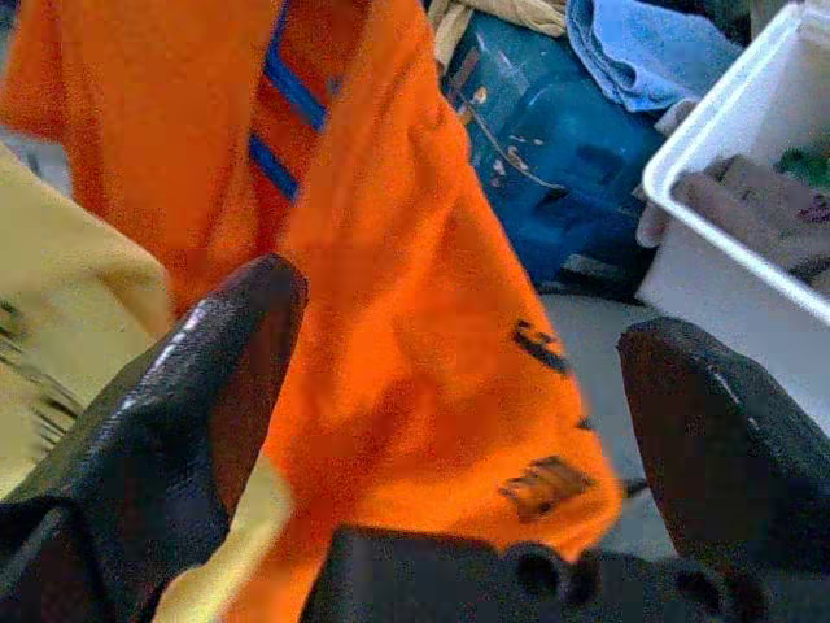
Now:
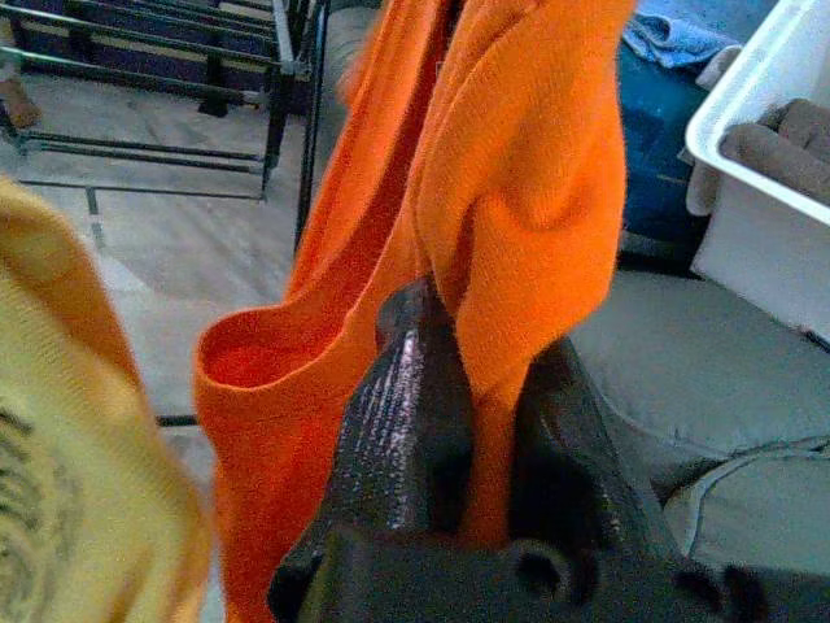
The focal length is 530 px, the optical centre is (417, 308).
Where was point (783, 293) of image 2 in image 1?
[714, 327]
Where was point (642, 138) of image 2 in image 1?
[604, 172]
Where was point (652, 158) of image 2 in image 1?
[612, 193]
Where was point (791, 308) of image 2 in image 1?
[719, 340]
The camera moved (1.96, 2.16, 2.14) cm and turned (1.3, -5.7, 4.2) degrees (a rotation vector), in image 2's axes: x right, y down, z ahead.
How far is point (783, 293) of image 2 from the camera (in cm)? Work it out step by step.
In image 1: (714, 327)
Lens distortion: small
With the camera's turn undone = (714, 327) rotated by (-1.3, 5.7, -4.2) degrees = (789, 315)
Shift in y = 315 - 293 = 22 px
Pixels from centre = 315 - 308 = 7 px
Depth = (focal length * move down - pixels from centre * move ahead) / shift = (530 * 2.16 - 7 * 2.14) / 22 = (1144.8 - 14.98) / 22 = 1129.82 / 22 = 51.4 cm
